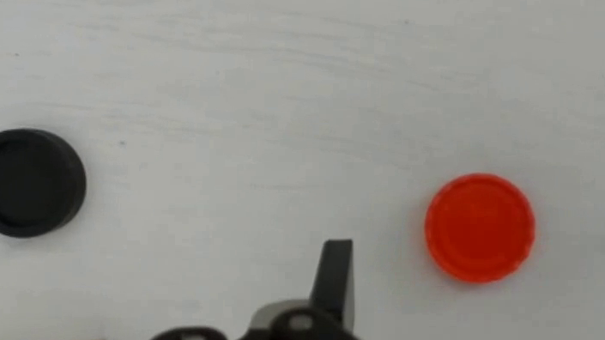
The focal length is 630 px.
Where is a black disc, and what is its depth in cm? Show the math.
Pixel: (26, 183)
Edges: (20, 129), (31, 237)
Size in the image = sqrt((31 - 20)**2 + (237 - 129)**2) = 109 px
Real size ~ 3.1 cm
Distance = focal length * real size / size in the image = 630 * 3.1 / 109 = 17.9 cm
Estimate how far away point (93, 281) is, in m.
0.19
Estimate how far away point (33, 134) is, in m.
0.18
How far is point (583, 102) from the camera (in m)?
0.18
